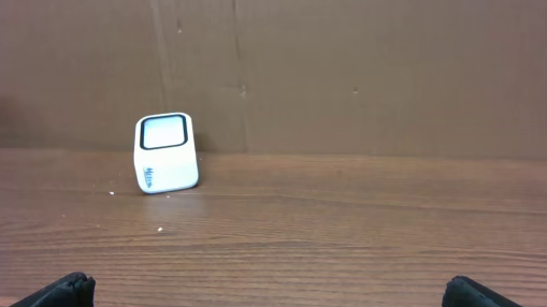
Ignore everything else; how wide is the white barcode scanner?
I'd say 0.089 meters.

